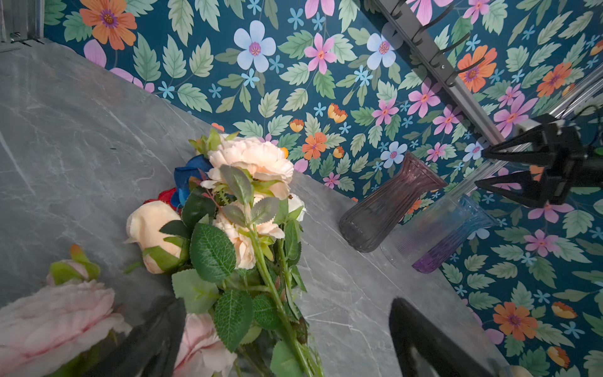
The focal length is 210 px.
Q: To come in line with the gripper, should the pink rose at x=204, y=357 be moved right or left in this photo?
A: right
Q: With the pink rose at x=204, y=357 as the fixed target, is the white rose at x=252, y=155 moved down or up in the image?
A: down
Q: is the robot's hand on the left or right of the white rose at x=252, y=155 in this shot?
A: right
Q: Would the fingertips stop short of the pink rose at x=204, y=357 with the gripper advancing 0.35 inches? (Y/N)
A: Y
